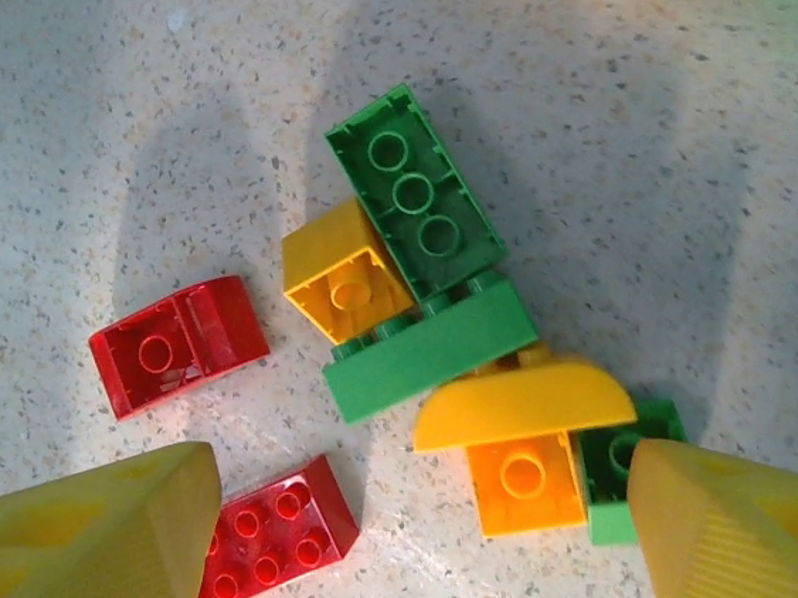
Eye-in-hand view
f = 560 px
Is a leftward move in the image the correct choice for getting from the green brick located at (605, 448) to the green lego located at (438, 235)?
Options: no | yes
yes
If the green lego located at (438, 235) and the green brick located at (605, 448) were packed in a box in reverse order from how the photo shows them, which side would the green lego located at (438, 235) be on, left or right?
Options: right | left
right
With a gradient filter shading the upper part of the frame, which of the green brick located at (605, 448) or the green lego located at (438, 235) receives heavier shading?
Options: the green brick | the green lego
the green lego
